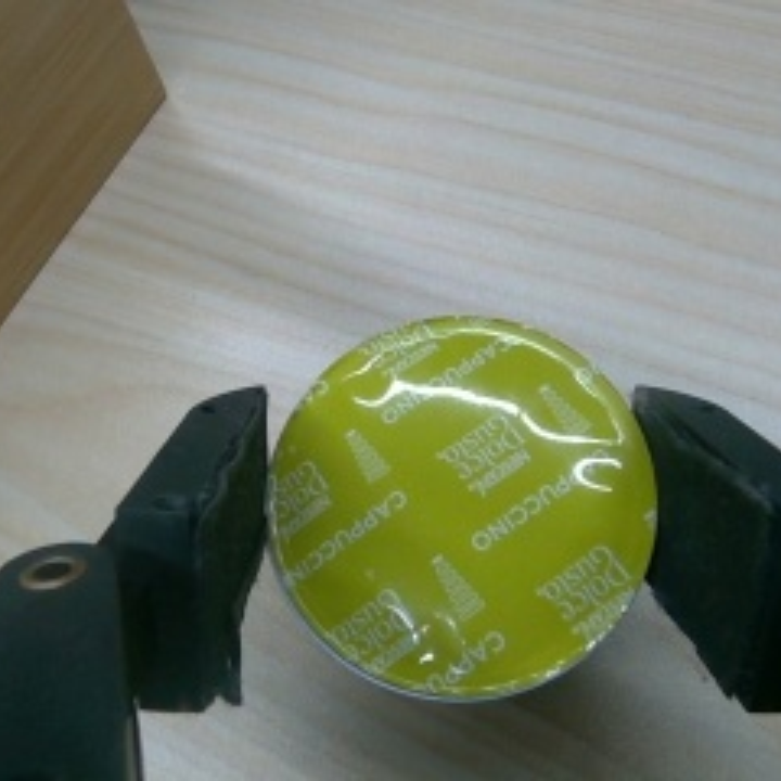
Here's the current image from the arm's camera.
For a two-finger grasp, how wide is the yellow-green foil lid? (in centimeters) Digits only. 4.5
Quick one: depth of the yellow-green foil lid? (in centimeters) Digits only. 8.2
